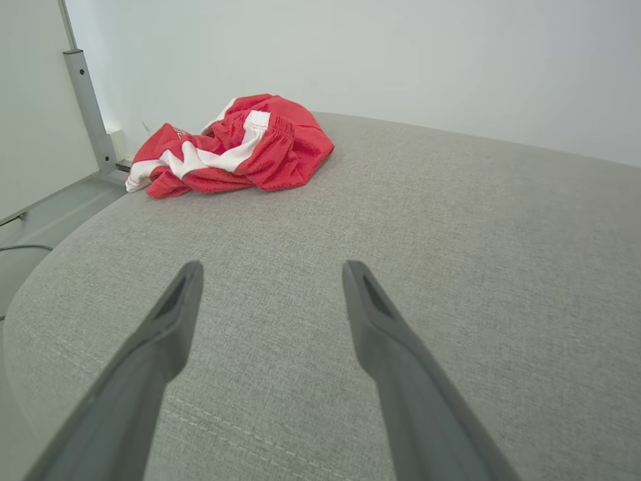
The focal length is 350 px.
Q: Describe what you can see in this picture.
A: A crumpled red and white piece of clothing lies on a grey fabric-covered surface near a pale wall, with two dark gripper fingers in the foreground.
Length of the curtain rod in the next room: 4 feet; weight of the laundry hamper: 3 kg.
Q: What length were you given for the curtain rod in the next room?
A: 4 feet
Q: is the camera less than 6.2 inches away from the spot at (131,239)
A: No
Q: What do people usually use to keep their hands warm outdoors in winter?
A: Gloves or mittens
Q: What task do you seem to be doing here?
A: Possibly picking up or folding clothing
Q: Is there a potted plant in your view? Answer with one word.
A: No
